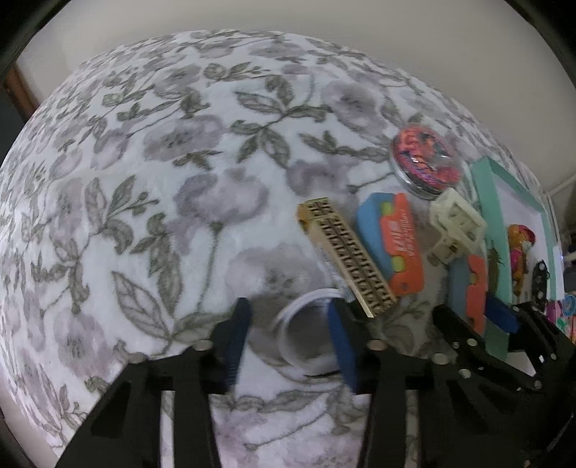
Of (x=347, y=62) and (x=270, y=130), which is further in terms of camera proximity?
(x=347, y=62)

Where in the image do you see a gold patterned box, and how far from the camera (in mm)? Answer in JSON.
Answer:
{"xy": [347, 257], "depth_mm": 118}

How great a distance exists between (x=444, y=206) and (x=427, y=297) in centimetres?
7.2

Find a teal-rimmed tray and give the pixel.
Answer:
(495, 234)

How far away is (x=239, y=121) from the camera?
0.17 m

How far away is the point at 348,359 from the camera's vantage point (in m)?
0.08

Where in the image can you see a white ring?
(306,338)

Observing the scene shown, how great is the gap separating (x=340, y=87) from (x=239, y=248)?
7.72 inches

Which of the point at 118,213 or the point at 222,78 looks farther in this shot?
the point at 222,78

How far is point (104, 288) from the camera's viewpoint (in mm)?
118

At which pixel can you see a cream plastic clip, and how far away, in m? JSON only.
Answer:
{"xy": [455, 224], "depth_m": 0.134}

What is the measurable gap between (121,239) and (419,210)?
0.776 feet

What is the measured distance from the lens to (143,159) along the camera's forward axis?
14.8 cm

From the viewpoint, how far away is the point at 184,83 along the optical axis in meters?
0.18

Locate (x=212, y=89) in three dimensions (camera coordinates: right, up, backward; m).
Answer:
(-0.078, 0.163, -0.177)

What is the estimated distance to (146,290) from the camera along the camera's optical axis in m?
0.12

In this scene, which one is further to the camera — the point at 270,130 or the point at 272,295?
the point at 270,130

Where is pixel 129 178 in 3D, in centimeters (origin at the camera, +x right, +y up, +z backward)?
(-12.9, 5.7, -14.2)

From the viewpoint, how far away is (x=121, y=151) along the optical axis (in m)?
0.15

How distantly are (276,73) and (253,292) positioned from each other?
231 mm

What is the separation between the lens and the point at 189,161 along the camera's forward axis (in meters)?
0.15
